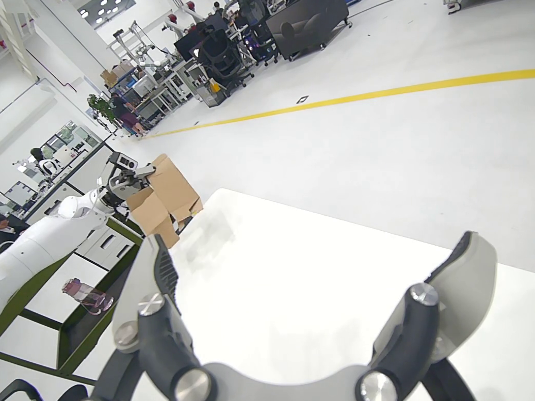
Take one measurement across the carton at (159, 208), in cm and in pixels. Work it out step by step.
Real span ≈ 16.4 cm
Endpoints: (143, 230), (183, 177)
Span in pixels = √((183 - 143)² + (230 - 177)²) = 66 px
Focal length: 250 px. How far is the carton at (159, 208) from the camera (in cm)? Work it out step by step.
Depth = focal length × real span / span in pixels = 250 × 16.4 / 66 = 62.1 cm
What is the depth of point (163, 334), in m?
0.070
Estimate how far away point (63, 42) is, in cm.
397.5
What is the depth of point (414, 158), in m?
1.327
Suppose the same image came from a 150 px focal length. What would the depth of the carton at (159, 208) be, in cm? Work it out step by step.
Depth = focal length × real span / span in pixels = 150 × 16.4 / 66 = 37.3 cm
